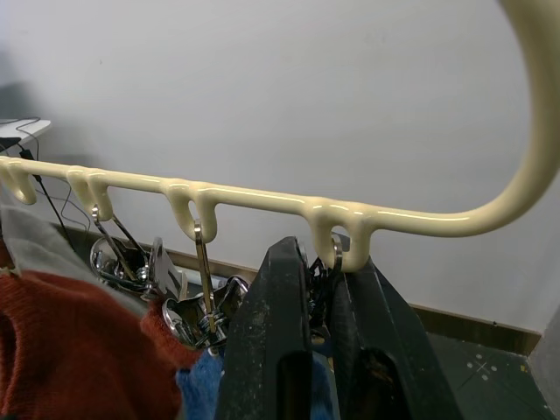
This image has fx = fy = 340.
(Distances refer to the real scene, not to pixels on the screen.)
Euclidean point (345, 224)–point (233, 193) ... 2.9 centimeters
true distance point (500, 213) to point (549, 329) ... 109.0 centimeters
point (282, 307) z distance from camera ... 6.8 centimeters
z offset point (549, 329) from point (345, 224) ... 79.8 centimeters
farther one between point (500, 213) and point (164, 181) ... point (164, 181)
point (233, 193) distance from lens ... 8.6 centimeters
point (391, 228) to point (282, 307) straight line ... 2.8 centimeters
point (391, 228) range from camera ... 7.2 centimeters
